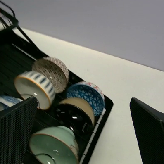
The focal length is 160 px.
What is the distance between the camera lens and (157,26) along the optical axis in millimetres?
689

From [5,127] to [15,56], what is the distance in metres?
0.503

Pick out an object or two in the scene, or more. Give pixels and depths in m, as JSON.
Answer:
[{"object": "mint green bowl", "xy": [55, 148], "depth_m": 0.387}]

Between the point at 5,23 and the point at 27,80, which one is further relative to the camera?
the point at 5,23

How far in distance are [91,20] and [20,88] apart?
1.315ft

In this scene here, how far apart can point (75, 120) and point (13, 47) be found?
335 millimetres

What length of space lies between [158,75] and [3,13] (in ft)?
2.660

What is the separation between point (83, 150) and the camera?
0.441 metres

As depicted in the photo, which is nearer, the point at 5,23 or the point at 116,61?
the point at 5,23

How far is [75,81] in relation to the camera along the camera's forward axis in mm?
524

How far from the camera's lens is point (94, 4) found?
0.606 metres

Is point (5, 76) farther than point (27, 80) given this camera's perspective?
Yes

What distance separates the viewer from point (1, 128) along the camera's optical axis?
0.302 ft

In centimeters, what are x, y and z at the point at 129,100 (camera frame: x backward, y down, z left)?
(-69.5, 7.9, -20.5)

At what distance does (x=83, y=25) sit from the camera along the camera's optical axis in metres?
0.681

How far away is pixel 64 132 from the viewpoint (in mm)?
354

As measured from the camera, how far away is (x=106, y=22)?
671mm

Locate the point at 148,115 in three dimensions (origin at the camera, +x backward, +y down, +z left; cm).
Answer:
(-10.1, 2.1, -4.3)
